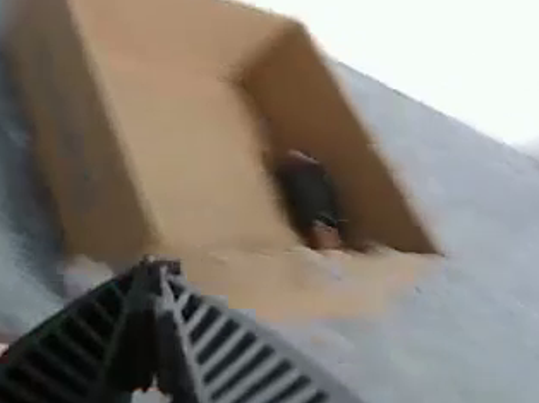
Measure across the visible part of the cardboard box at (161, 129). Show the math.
Physical span ≈ 18.2 cm
Edge pixels: (15, 81), (415, 213)
Apparent span = √((415 - 15)² + (213 - 81)²) = 421 px
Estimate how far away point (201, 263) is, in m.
0.249
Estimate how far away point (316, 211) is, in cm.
36.0
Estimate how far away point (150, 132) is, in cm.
35.2
